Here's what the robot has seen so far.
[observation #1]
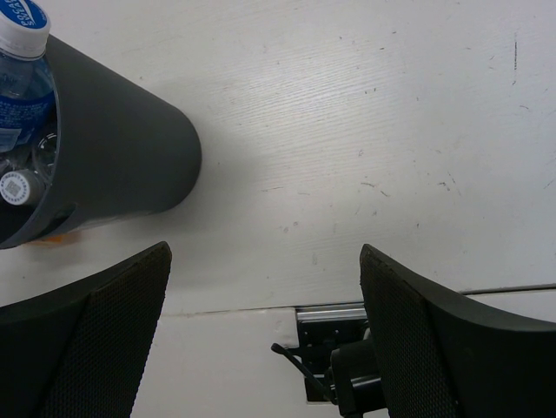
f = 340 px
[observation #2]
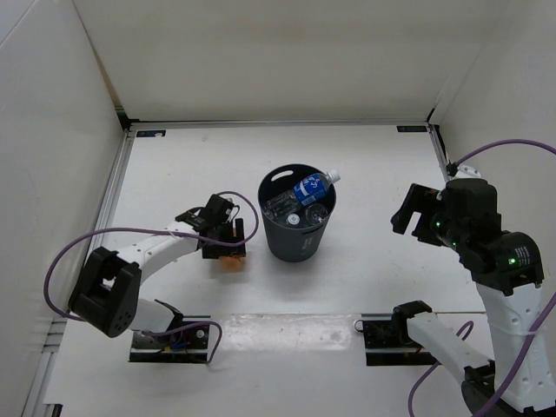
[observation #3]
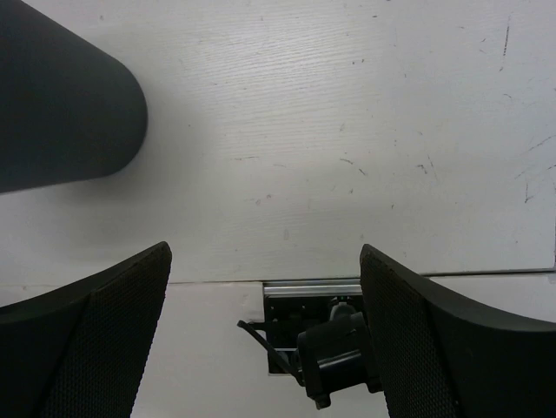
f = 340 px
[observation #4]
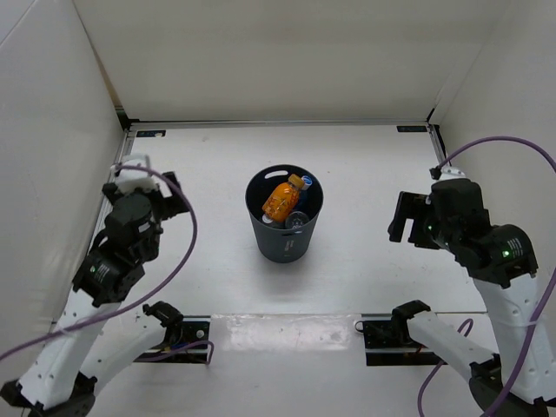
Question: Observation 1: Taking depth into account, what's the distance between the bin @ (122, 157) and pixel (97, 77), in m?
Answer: ~0.064 meters

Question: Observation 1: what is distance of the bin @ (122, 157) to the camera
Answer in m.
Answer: Looks like 0.289 meters.

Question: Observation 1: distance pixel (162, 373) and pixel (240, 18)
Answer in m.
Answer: I'd say 0.511 meters.

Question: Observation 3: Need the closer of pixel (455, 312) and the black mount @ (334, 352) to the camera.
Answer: The nearer one is pixel (455, 312).

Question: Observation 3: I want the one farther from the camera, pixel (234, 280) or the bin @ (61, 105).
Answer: Looks like pixel (234, 280).

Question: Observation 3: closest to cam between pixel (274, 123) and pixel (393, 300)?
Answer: Going with pixel (393, 300).

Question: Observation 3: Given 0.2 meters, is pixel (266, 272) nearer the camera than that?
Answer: no

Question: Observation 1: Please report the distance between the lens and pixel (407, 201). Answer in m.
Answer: Its depth is about 0.408 meters.

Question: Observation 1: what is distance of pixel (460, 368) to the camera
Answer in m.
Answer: I'd say 0.067 meters.

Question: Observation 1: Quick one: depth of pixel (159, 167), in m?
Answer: I'd estimate 0.357 meters.

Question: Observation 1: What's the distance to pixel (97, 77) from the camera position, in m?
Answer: Estimated at 0.268 meters.

